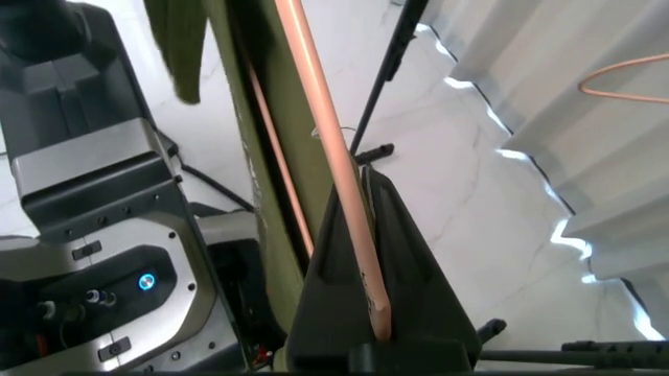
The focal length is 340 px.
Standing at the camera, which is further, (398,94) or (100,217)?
(398,94)

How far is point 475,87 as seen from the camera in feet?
5.07

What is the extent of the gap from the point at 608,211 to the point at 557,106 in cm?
40.0

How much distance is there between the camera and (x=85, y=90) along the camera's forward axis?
40.8 centimetres

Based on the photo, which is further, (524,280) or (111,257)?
(524,280)

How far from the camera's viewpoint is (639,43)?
0.94 metres

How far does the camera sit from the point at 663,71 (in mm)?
924

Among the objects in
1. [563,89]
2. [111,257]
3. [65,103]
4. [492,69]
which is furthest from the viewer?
[492,69]

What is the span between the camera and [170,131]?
3.900 ft

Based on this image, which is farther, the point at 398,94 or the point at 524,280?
the point at 398,94

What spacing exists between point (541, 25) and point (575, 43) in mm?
142

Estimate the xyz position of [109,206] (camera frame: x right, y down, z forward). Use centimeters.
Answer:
(-25.2, 2.1, 37.8)

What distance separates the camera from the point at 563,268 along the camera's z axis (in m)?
1.23

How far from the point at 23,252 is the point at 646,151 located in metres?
1.46

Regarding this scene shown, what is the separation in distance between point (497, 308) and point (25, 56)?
131.0 cm

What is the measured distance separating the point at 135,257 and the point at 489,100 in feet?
5.07

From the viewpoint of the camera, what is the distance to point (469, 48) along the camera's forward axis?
55.33 inches

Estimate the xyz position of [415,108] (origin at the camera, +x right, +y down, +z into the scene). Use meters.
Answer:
(0.360, -0.343, 1.454)

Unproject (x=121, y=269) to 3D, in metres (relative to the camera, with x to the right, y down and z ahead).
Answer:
(-0.219, 0.086, 0.349)

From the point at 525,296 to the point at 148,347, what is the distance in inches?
48.14

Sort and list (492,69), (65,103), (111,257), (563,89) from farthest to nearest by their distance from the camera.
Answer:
(492,69), (563,89), (65,103), (111,257)

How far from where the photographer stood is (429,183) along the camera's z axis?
4.265 ft

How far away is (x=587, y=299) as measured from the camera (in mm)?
1191
